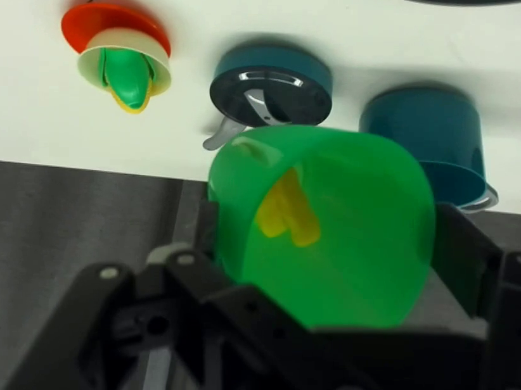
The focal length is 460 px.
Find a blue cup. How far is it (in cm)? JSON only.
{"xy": [424, 115], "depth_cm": 39.8}
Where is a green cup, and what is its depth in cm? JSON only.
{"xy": [345, 281], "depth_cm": 18.2}
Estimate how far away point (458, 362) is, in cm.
8.7
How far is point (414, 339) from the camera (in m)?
0.093
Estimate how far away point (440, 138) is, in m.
0.386
